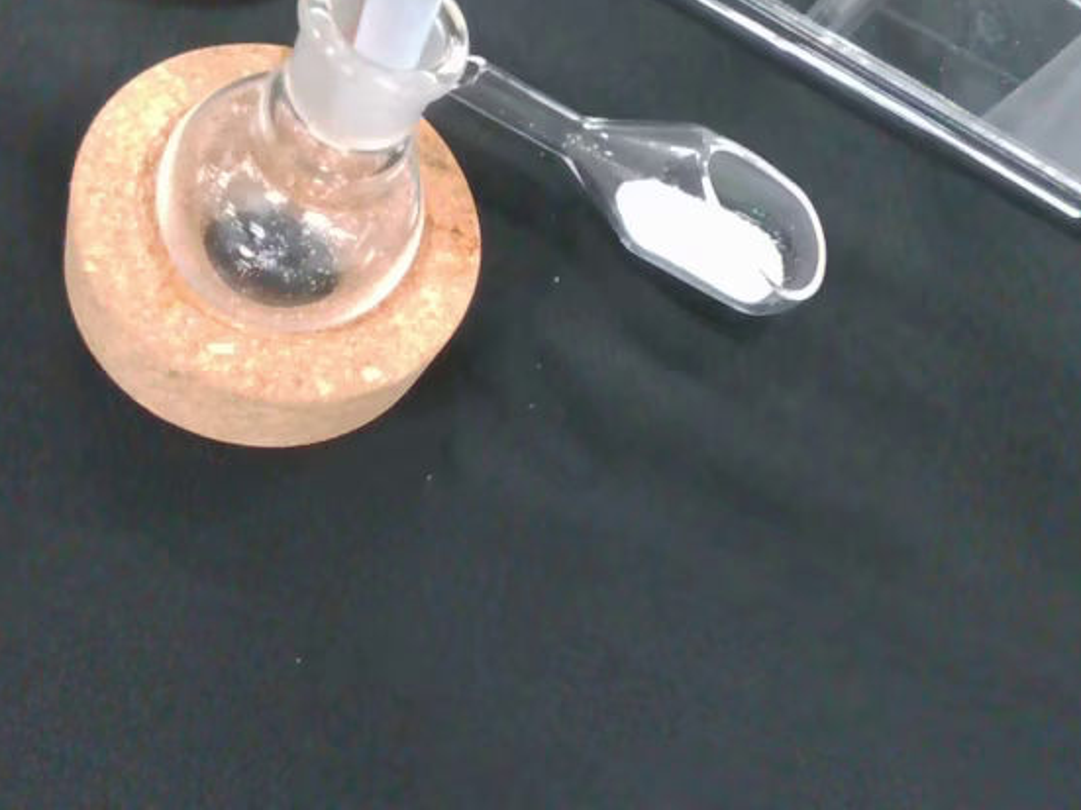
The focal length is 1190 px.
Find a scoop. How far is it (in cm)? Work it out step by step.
Location: (699, 206)
Edges: (614, 227), (671, 125)
Size in the image = √((671 - 614)² + (227 - 125)²) = 117 px
Actual size ≈ 2.8 cm
Distance = focal length × actual size / size in the image = 1190 × 2.8 / 117 = 28.5 cm
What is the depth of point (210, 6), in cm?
28.1
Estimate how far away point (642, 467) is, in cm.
27.9
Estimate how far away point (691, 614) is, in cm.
26.9
